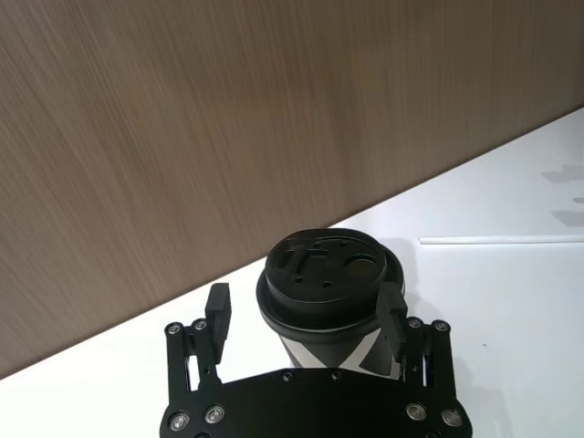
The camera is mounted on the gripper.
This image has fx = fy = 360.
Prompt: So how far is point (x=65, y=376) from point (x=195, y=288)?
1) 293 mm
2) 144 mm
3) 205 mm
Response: 2

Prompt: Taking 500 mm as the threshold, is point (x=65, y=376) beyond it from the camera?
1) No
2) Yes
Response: 1

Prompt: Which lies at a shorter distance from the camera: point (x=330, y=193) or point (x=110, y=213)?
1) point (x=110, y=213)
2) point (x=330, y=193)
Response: 1

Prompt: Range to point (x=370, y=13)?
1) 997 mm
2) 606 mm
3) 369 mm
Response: 3

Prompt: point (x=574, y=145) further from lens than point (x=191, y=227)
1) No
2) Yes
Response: 2

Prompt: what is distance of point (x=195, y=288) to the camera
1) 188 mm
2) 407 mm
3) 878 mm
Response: 2

